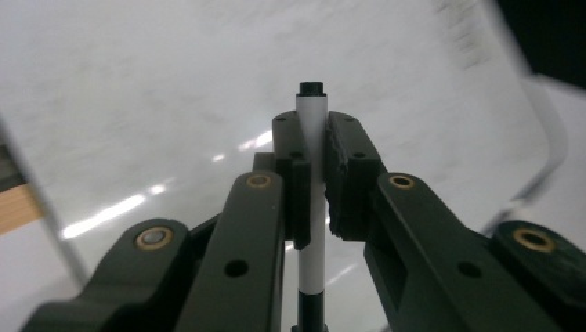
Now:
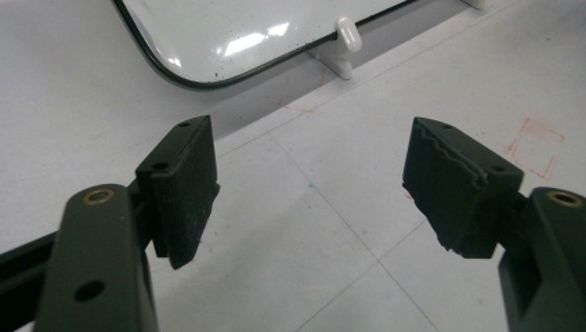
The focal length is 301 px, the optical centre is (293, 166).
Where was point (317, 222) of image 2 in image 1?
out of view
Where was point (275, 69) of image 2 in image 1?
out of view
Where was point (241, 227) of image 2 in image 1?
out of view
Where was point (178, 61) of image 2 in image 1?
out of view
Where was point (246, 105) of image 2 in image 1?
out of view
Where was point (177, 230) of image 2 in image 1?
on the gripper
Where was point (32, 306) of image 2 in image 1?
on the gripper
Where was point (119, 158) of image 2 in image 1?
out of view
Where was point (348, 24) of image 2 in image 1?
out of view
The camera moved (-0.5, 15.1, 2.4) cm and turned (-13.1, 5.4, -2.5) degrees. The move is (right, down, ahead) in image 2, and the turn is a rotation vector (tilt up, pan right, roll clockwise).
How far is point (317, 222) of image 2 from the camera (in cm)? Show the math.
Same point in image 1: out of view, so can't triangulate
Depth by eye ≈ 15.0 cm
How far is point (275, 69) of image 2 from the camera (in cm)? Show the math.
Same point in image 1: out of view, so can't triangulate
Depth by eye ≈ 20.8 cm
